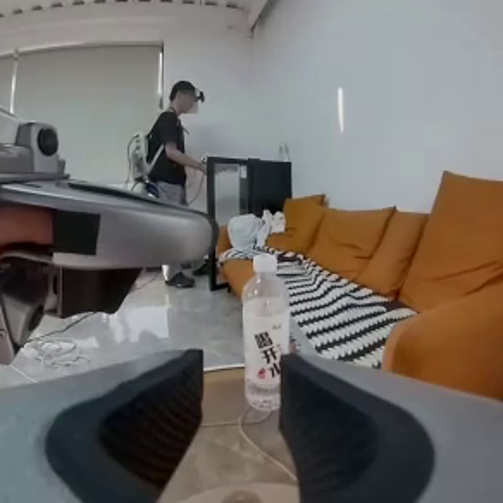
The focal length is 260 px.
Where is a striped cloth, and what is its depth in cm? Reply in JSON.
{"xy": [347, 322], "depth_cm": 72.8}
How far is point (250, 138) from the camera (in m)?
2.912
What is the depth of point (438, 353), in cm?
34.3
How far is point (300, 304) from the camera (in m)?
0.915
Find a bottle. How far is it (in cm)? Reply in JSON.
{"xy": [267, 316], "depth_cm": 32.2}
